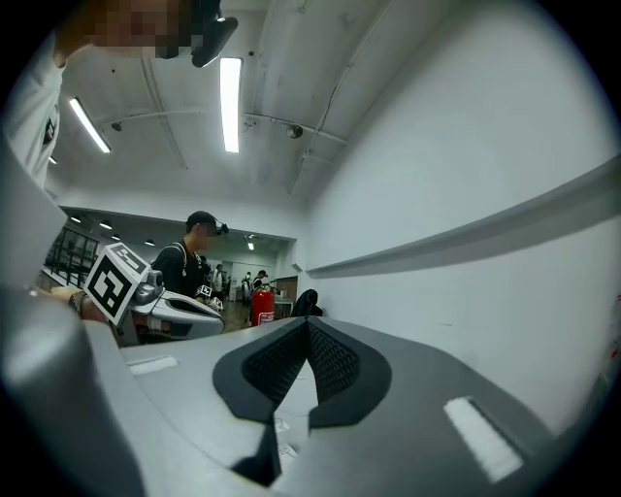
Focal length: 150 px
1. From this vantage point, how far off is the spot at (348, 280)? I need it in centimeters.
165.9 cm
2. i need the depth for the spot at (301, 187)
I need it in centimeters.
296.6 cm
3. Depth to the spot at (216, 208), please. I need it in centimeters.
257.8 cm
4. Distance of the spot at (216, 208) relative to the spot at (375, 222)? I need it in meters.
2.886 m
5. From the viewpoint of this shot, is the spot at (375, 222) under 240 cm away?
yep
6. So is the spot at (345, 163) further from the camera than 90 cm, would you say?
yep
